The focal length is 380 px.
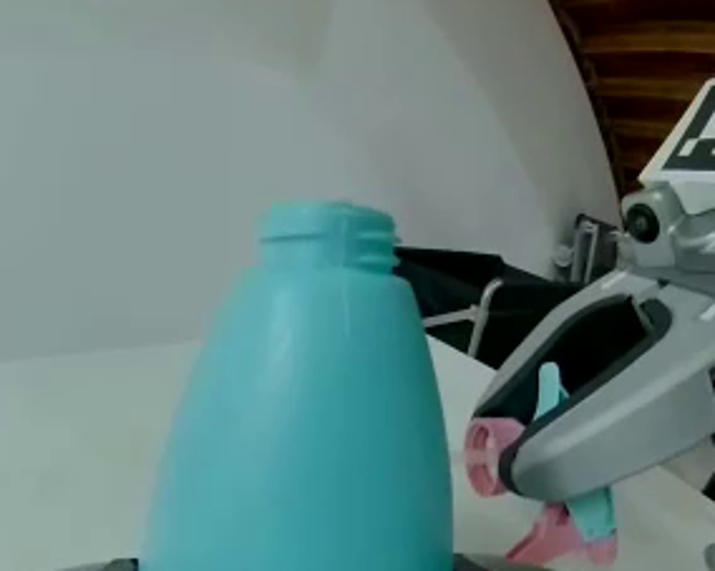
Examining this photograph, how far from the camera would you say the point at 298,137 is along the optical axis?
3.808ft

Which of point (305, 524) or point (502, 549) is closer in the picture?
point (305, 524)

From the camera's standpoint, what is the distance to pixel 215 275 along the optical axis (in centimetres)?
109.1

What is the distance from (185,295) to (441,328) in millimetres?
751

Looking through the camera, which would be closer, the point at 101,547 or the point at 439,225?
the point at 101,547

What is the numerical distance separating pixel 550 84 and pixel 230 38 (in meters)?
1.598

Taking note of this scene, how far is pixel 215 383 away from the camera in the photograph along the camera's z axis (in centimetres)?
5.7

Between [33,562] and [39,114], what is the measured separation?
3.403 ft

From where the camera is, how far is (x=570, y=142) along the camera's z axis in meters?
2.058

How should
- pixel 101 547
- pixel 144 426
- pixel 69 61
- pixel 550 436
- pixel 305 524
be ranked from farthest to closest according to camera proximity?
pixel 69 61, pixel 144 426, pixel 101 547, pixel 550 436, pixel 305 524

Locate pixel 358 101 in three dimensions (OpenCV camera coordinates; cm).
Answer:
(1.5, -60.7, 125.6)

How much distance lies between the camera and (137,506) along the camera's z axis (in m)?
0.170

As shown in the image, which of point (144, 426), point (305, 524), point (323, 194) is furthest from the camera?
point (323, 194)

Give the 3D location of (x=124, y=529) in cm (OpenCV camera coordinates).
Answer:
(-12.5, 12.9, 15.2)

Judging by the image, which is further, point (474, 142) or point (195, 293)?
point (474, 142)

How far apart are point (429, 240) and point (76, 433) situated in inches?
57.90

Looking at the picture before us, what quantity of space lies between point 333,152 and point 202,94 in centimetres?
43.9

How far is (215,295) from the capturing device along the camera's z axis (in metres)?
1.102

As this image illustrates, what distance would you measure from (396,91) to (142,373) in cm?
130.7

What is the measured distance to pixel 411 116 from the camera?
139.5 cm

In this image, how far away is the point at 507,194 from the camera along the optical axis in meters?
1.812

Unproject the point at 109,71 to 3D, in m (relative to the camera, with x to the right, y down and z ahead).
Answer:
(-0.586, -0.575, 0.813)

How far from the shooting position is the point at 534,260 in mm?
2093
